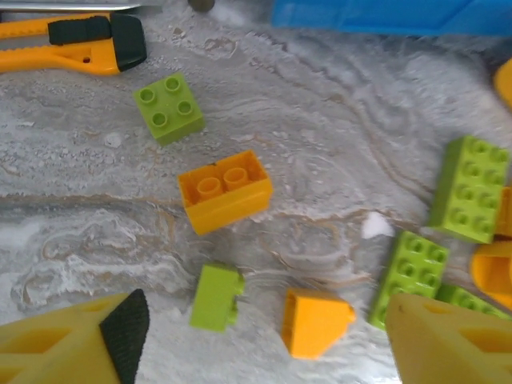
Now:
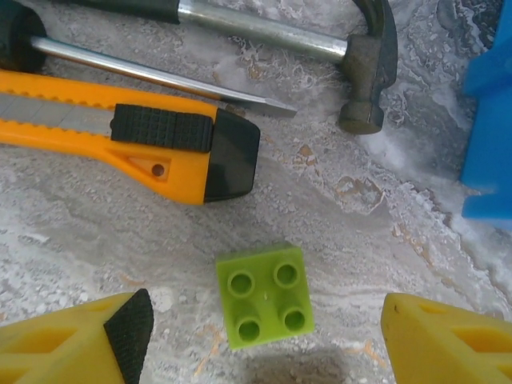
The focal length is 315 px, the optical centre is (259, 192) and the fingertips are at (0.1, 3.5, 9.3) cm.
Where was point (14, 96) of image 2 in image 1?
out of view
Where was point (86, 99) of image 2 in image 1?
[30, 29]
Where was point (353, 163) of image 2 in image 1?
[210, 30]
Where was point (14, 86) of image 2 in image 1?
out of view
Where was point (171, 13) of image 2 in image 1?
out of view
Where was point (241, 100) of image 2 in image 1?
[125, 9]
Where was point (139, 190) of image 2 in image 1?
[81, 80]
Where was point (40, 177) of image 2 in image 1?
[18, 89]
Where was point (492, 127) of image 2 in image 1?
out of view
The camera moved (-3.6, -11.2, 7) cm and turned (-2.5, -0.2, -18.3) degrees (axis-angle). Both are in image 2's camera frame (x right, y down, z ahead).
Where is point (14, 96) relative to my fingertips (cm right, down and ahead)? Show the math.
Match in image 1: out of view, so can't triangulate
Depth by eye ≈ 11.4 cm
Right of the camera = (x - centre x) × depth / focal length = (14 - 259) × 11.4 / 315 = -8.9 cm
Down from the camera = (y - centre y) × depth / focal length = (96 - 192) × 11.4 / 315 = -3.5 cm
From the fingertips = (right, down, depth) - fingertips = (-8.9, -3.5, 11.4) - (0.1, 3.5, 9.3) = (-9.0, -7.0, 2.1) cm
Between the fingers? no
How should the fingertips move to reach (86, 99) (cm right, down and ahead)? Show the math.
Match in image 1: (30, 29)
Lens distortion: small
Without the rotation = (30, 29) rotated by (2.5, 0.2, 18.3) degrees = (92, -54)
Parallax in y = -54 - 99 = -153 px
Pixels from centre = -54 - 192 = -246 px
Depth = (focal length × move down - pixels from centre × move ahead) / parallax = (315 × (-11.2) - (-246) × 7) / (-153) = (-3528 - (-1722)) / (-153) = -1806 / (-153) = 11.8 cm
Right of the camera = (x - centre x) × depth / focal length = (86 - 259) × 11.8 / 315 = -6.5 cm
Down from the camera = (y - centre y) × depth / focal length = (99 - 192) × 11.8 / 315 = -3.5 cm
From the fingertips = (right, down, depth) - fingertips = (-6.5, -3.5, 11.8) - (0.1, 3.5, 9.3) = (-6.6, -7.0, 2.5) cm
Between the fingers? no
